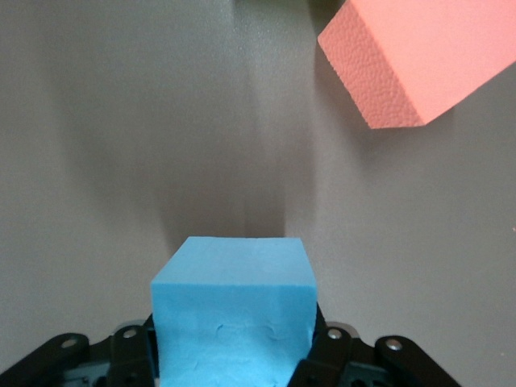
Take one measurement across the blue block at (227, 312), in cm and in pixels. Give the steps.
True size ≈ 5.7 cm
Opposite edges: (153, 312), (315, 312)
Size in pixels = 315 - 153 = 162 px
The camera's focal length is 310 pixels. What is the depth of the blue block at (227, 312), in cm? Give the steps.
Depth = focal length × true size / size in pixels = 310 × 5.7 / 162 = 10.9 cm
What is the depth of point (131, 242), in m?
0.193
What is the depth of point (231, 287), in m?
0.109
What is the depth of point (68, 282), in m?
0.196
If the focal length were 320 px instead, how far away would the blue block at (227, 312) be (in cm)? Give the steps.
Depth = focal length × true size / size in pixels = 320 × 5.7 / 162 = 11.3 cm
